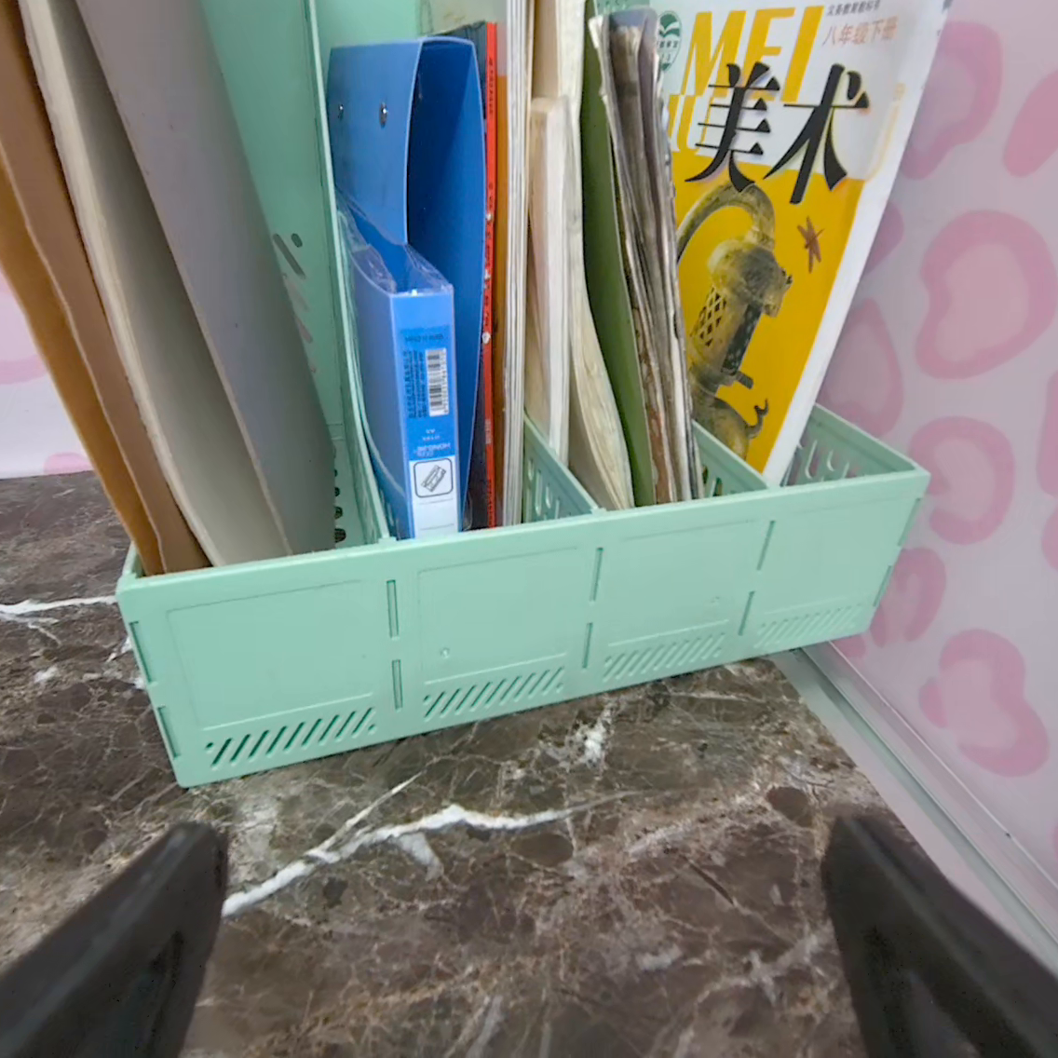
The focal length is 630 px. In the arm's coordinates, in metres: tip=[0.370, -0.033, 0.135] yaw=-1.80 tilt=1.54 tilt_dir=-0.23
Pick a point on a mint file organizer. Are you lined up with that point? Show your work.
Mint file organizer: at (500, 637)
Going straight down, the gripper lands: below the image
Error right in the image ≈ -0.006 m
Error up in the image ≈ 0.134 m
Image right, in the arm's axes = (cos(yaw), sin(yaw)) = (cos(-1.80), sin(-1.80)) = (-0.227, -0.974)
Image up, in the arm's axes = (-sin(yaw), cos(yaw)) = (0.974, -0.227)
Move = error right × image right + error up × image up = -0.006 × (-0.227, -0.974) + 0.134 × (0.974, -0.227) = (0.132, -0.025) m
Goal = tip + move = (0.370, -0.033) + (0.132, -0.025) = (0.502, -0.058) m
Length of the move = √(0.132² + (-0.025)²) = 0.134 m
Lined up (within 0.02 m)? 0.134 ≥ 0.02, so no
